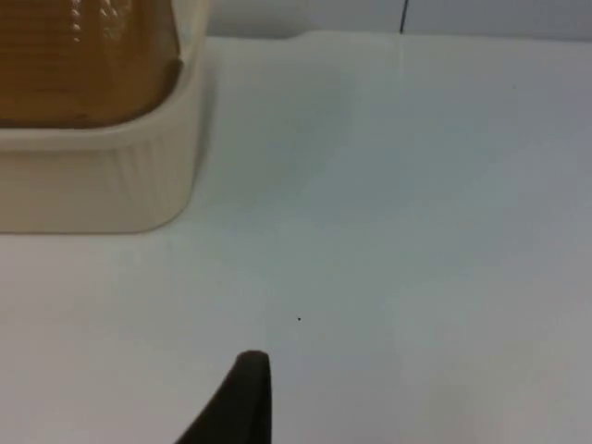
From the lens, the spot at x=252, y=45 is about 73.1 cm away.
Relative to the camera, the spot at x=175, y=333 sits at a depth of 45.0 cm.
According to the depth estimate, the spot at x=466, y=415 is 40.8 cm from the camera.
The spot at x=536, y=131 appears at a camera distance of 62.1 cm.
